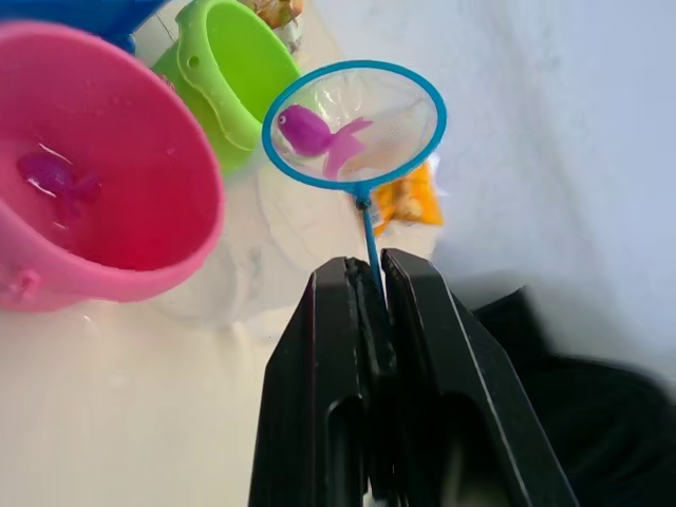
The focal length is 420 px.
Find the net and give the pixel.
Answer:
(353, 124)

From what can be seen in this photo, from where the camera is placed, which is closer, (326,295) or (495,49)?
(326,295)

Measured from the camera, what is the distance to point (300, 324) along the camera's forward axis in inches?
2.73

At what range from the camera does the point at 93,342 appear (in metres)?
0.230

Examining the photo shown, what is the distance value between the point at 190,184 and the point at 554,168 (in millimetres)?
668

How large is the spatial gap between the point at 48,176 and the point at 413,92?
192 mm

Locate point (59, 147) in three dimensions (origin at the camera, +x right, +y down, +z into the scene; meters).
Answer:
(-0.148, -0.054, 0.217)

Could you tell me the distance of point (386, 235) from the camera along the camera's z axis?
1.905 ft

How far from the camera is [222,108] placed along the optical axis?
10.15 inches

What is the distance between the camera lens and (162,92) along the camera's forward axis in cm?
20.2

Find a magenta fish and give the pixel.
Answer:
(317, 134)

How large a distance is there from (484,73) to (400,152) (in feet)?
1.971

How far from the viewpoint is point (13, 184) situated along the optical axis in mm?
204

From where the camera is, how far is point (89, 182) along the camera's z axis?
22.8cm

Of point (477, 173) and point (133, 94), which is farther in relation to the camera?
point (477, 173)

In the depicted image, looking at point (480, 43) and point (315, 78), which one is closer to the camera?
point (315, 78)

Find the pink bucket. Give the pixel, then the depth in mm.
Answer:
(101, 180), 230 mm

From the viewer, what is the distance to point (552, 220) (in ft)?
2.464

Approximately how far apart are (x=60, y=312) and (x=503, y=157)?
69.7cm

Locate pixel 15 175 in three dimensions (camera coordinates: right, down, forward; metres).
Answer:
(-0.163, -0.037, 0.206)
